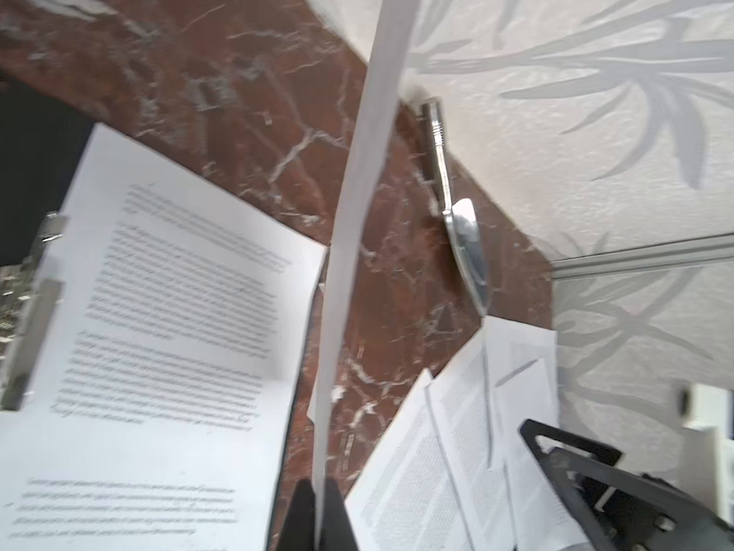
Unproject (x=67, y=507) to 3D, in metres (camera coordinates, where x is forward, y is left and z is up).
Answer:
(0.212, 0.179, -0.129)

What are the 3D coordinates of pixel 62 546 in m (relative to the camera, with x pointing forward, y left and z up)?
(0.209, 0.179, -0.149)

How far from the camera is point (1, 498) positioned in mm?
191

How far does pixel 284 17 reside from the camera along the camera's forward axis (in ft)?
1.31

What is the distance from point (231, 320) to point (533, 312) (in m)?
0.64

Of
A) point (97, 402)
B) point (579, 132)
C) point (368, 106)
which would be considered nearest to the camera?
point (368, 106)

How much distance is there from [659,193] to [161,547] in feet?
2.64

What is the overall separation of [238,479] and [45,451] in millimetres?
135

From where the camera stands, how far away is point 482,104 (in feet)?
1.90

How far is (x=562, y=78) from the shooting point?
20.90 inches

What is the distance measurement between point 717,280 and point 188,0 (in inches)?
35.41

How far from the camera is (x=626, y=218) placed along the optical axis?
0.77 metres

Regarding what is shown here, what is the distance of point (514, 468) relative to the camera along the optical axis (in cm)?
65.1

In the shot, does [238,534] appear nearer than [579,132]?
Yes

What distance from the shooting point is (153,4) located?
0.29 metres

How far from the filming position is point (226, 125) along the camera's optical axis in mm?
331

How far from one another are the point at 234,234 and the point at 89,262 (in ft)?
0.36

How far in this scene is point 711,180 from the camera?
25.89 inches

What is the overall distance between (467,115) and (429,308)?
275 mm

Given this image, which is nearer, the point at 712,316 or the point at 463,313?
the point at 463,313

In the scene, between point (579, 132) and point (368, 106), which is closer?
point (368, 106)

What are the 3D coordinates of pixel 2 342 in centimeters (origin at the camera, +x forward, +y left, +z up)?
(19.7, 20.6, -3.5)

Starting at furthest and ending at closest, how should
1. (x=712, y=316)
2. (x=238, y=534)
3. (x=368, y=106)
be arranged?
1. (x=712, y=316)
2. (x=238, y=534)
3. (x=368, y=106)
